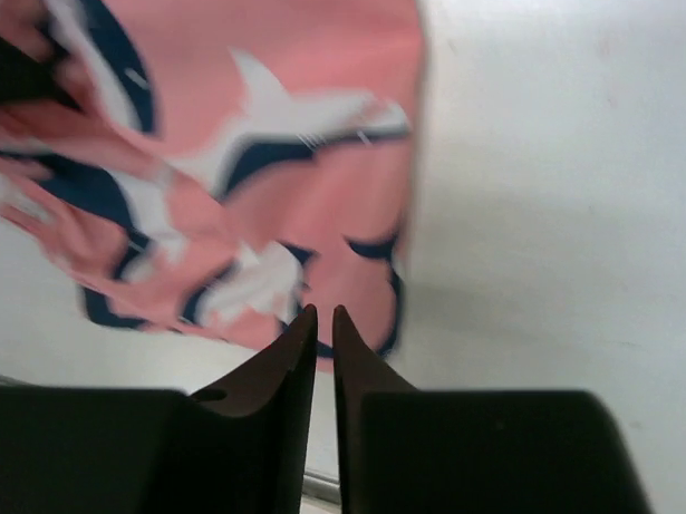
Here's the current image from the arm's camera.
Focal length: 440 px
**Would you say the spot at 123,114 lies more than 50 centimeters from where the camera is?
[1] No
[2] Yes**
[1] No

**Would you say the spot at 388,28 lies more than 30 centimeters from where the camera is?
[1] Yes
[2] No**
[2] No

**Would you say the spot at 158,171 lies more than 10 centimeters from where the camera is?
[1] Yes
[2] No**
[1] Yes

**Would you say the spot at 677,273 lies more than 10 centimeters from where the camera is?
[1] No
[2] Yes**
[2] Yes

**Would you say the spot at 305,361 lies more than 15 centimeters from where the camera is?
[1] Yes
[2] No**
[2] No

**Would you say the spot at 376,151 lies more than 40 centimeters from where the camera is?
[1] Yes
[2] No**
[2] No

